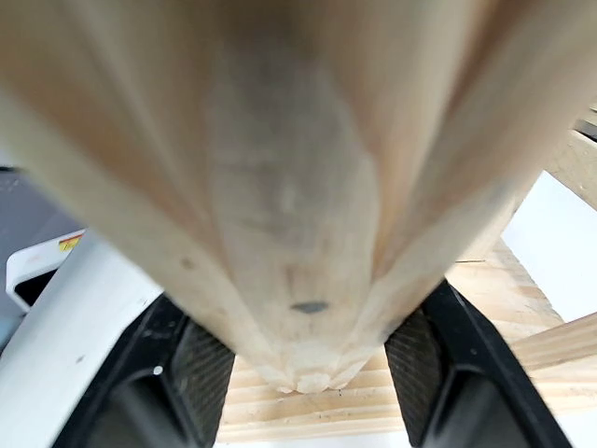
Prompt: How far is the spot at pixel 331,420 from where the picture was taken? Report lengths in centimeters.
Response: It's about 13.4 centimeters away.

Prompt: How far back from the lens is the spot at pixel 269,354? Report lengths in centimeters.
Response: Roughly 7.4 centimeters.

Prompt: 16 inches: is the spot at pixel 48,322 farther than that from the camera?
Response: nope

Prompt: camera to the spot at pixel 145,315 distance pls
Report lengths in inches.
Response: The spot at pixel 145,315 sits about 2.5 inches away.

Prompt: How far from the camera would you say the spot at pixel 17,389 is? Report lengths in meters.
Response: Its depth is about 0.168 meters.

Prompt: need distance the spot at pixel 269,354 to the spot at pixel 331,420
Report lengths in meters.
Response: I get 0.086 meters.

